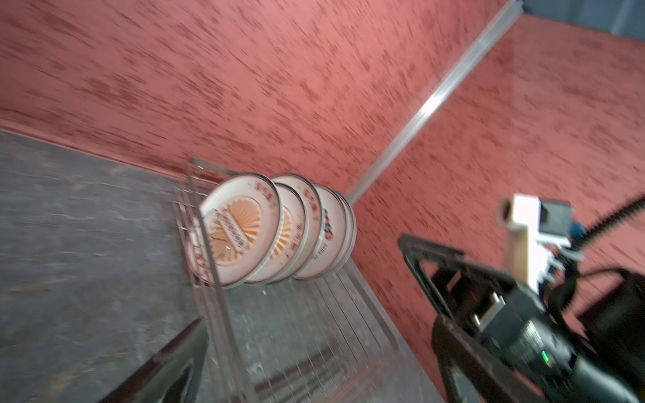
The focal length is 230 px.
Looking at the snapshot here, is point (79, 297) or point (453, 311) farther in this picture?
point (79, 297)

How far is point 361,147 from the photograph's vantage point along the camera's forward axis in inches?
32.13

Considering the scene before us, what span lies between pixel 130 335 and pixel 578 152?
98.9 cm

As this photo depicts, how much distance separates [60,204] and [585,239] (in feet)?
2.000

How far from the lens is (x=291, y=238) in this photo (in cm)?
39.2

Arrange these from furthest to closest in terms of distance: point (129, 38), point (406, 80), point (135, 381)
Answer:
point (406, 80) > point (129, 38) > point (135, 381)

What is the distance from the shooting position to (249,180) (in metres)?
0.395

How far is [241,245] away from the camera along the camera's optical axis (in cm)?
35.3

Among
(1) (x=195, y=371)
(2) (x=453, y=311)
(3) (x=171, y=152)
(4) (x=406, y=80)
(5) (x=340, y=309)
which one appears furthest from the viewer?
(4) (x=406, y=80)

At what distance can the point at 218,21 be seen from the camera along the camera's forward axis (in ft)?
1.281

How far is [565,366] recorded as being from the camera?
0.188 m

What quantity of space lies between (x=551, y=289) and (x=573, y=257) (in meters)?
0.034

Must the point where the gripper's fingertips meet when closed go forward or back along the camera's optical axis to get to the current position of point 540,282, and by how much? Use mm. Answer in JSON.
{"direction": "forward", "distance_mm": 117}

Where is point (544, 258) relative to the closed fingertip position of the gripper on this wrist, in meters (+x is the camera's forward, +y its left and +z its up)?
(0.116, -0.209, 0.001)

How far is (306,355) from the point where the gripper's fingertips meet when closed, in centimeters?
37.5

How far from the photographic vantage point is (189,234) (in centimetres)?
38.6

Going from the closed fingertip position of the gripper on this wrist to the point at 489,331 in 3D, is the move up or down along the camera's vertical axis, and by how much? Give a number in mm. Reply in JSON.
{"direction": "down", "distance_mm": 41}

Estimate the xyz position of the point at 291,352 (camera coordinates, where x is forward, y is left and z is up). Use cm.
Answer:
(39.0, 4.9, -24.4)

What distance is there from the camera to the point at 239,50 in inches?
17.05

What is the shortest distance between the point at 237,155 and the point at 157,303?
0.363 m

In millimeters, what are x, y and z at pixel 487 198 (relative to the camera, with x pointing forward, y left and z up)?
(691, -511, 6)

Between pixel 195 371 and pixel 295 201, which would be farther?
pixel 295 201

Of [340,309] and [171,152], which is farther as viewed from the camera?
[340,309]

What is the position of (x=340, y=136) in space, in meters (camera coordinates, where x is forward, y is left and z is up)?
(0.718, -0.066, 0.190)

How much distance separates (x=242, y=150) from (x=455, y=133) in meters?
0.704

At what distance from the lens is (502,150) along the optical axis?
2.269ft

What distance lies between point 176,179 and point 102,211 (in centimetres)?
17.5
